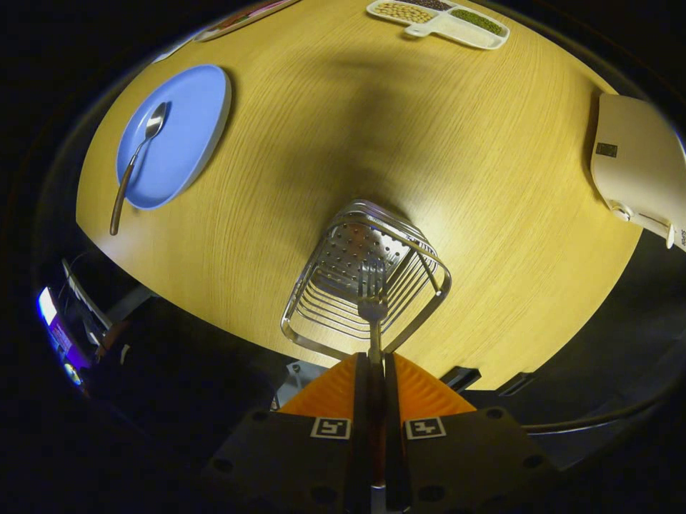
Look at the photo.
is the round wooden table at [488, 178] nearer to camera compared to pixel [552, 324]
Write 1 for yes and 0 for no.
1

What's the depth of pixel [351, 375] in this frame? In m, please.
Approximately 0.110 m

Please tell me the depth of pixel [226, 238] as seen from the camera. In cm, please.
Approximately 23.0 cm

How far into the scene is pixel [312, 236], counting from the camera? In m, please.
Approximately 0.218 m

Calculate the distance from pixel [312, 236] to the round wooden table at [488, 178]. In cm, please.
Approximately 17.5 cm

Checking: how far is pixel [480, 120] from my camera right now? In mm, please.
Approximately 149 mm

